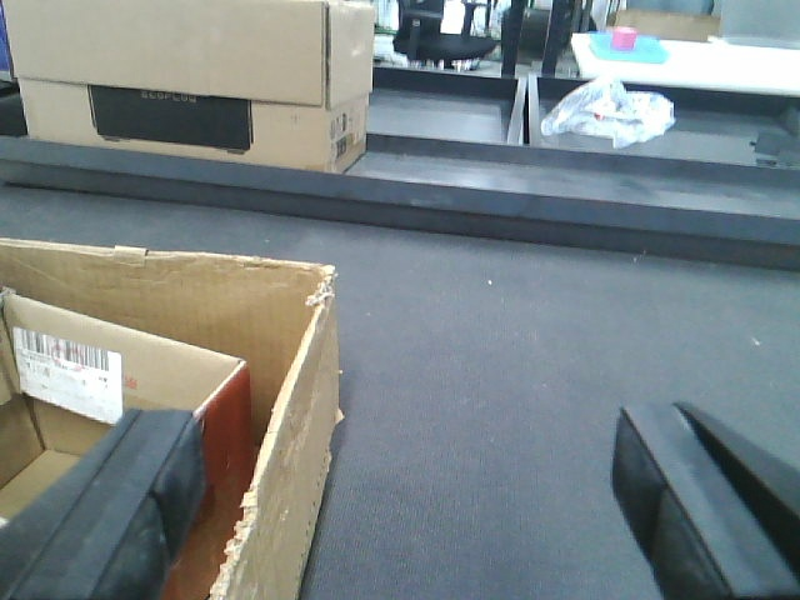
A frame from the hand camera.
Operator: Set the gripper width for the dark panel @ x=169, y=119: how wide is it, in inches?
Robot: roughly 2.9 inches
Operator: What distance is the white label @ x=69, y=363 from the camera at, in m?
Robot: roughly 0.417 meters
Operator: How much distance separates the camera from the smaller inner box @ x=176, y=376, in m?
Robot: roughly 0.385 meters
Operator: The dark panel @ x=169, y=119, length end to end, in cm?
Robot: roughly 23.3 centimeters
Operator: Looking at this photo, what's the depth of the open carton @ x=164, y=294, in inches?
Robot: roughly 17.5 inches
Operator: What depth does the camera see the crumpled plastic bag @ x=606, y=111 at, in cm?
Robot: roughly 140.8 centimeters
